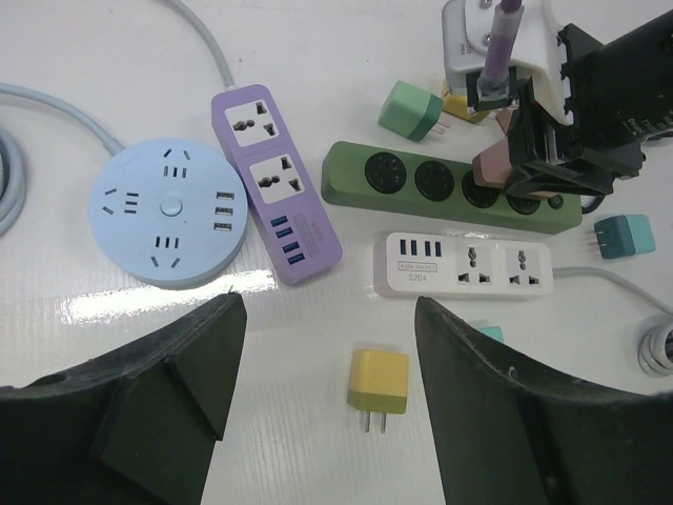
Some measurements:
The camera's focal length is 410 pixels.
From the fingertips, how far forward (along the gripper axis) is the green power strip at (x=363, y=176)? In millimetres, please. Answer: Around 182 millimetres forward.
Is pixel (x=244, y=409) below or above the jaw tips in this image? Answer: In the image, pixel (x=244, y=409) is below the jaw tips.
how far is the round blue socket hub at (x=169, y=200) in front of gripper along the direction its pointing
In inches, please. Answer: About 5.2 inches along the axis.
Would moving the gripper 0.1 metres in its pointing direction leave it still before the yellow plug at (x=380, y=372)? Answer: No.
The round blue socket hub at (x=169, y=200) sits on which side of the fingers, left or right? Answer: Left!
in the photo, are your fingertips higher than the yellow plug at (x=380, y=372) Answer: Yes.
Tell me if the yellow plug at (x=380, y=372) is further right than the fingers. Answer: Yes.
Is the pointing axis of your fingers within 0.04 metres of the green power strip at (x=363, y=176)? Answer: No.
